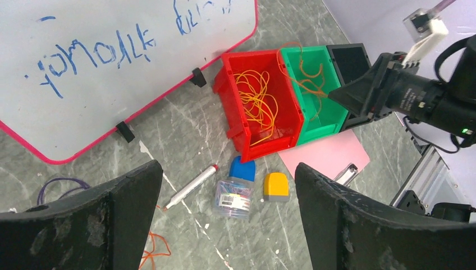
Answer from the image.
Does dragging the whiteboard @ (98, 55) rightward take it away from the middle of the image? no
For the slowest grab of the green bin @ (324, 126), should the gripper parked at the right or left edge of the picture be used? left
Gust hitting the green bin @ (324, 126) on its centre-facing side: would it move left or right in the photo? right
